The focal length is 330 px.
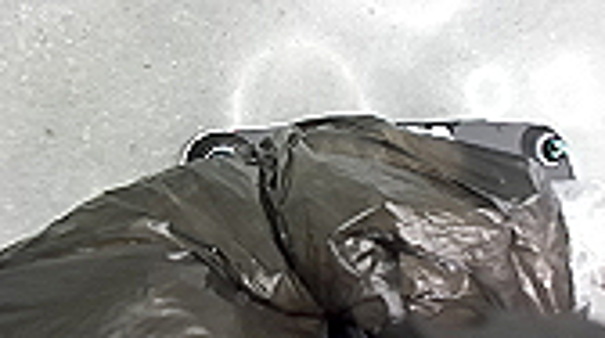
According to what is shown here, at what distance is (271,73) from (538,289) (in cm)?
76.4

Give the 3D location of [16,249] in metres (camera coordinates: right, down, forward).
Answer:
(-0.125, 0.035, 0.143)

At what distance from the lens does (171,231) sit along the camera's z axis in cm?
12.5

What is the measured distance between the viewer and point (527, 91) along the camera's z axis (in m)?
0.981

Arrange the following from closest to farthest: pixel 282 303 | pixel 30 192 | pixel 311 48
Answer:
pixel 282 303 < pixel 30 192 < pixel 311 48

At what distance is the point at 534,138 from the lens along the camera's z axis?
1.915ft

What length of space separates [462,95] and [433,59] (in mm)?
145

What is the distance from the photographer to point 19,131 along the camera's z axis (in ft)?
2.128

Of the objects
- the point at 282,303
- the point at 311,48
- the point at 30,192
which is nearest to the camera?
the point at 282,303

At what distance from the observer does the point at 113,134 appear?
2.300 ft

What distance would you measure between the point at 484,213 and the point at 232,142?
414mm

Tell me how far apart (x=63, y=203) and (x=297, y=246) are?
2.498 feet

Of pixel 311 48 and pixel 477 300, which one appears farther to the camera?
pixel 311 48

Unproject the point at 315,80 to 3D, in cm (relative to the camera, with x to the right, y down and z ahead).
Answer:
(3.3, -23.0, 85.1)

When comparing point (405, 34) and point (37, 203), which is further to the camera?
point (405, 34)

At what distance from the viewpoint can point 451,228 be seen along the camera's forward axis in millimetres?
119

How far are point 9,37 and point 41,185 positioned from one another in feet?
0.970

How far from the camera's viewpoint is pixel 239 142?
1.624 feet

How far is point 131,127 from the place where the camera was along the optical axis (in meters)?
0.709

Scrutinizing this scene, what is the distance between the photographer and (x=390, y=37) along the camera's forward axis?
87.1cm

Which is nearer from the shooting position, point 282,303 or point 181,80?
point 282,303

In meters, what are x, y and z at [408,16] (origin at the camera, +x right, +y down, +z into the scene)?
(0.287, -0.414, 0.880)

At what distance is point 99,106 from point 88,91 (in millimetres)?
35
